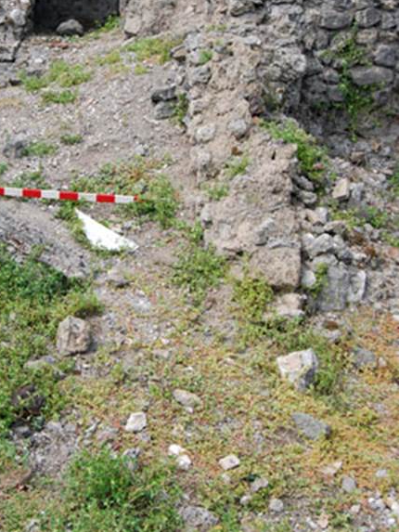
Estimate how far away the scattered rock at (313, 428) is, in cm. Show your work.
Endpoints: (291, 417), (329, 435)
True size ~ 21.4 cm
Apparent size = sqrt((329 - 291)**2 + (435 - 417)**2) = 42 px
Focal length ~ 870 px
Distance = focal length * true size / apparent size = 870 * 21.4 / 42 = 443.3 cm
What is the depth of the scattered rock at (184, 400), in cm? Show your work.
Endpoints: (174, 390), (198, 407)
True size ~ 15.5 cm
Apparent size = sqrt((198 - 174)**2 + (407 - 390)**2) = 29 px
Distance = focal length * true size / apparent size = 870 * 15.5 / 29 = 465.0 cm
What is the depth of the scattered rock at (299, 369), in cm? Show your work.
Endpoints: (276, 367), (318, 367)
True size ~ 22.8 cm
Apparent size = 318 - 276 = 42 px
Distance = focal length * true size / apparent size = 870 * 22.8 / 42 = 472.3 cm
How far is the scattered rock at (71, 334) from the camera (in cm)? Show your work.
Endpoints: (73, 316), (73, 356)
True size ~ 22.8 cm
Apparent size = 356 - 316 = 40 px
Distance = focal length * true size / apparent size = 870 * 22.8 / 40 = 495.9 cm
